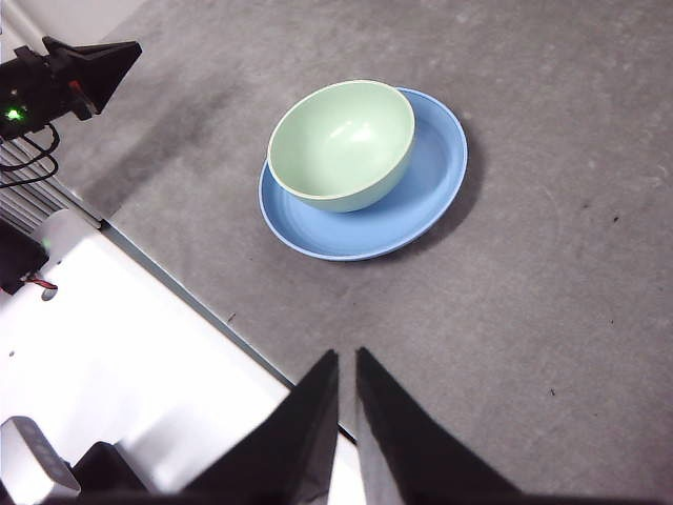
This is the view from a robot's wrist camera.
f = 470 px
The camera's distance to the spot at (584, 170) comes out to 39.8 centimetres.
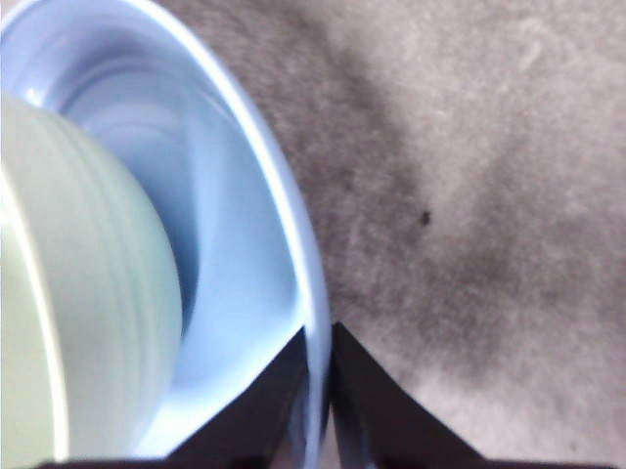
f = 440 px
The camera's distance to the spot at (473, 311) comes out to 11.2 centimetres.
